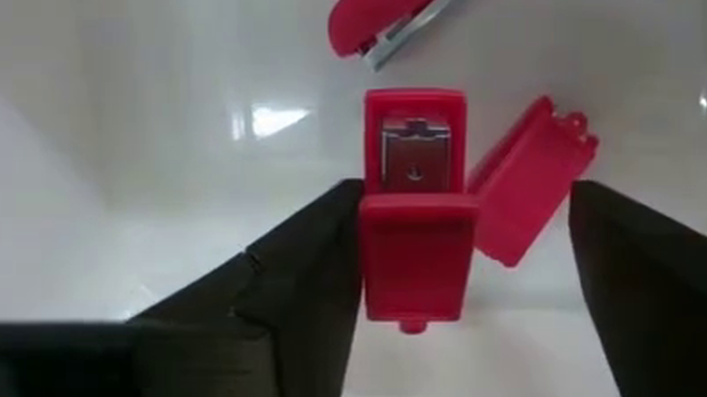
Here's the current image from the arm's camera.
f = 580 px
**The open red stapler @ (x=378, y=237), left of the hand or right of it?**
Left

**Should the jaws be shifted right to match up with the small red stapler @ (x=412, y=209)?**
No

